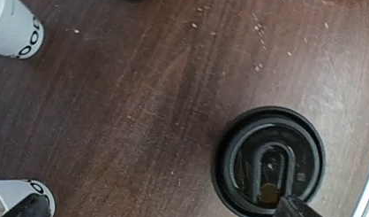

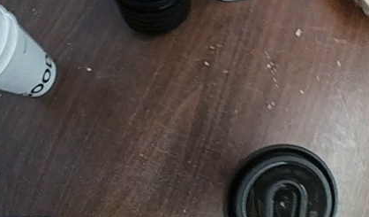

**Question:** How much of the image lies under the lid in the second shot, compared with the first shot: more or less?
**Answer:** less

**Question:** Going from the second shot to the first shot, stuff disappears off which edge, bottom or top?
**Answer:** top

